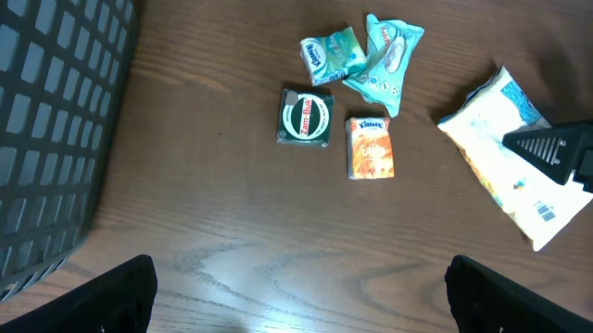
What distance is the spot at <61, 141> from the camera at (cm)? No need to be exact. Just the number.
=> 25
Estimate how far from the lens the spot at <577, 51> is. (Unit: cm) No need to be exact. Just the number.
=> 43
What margin of depth does the spot at <192, 83> have over the spot at <44, 249> (cm)? No need to be exact. Just the number.
=> 12
Report the depth value at the spot at <506, 142>. (Unit: cm) No need to be exact. Just the number.
=> 37
depth of the spot at <324, 221>
(Unit: cm) No need to be exact. Just the number.
=> 38
In this picture, how far from the camera is the spot at <322, 248> (cm)? No need to be exact. Just the number.
=> 38
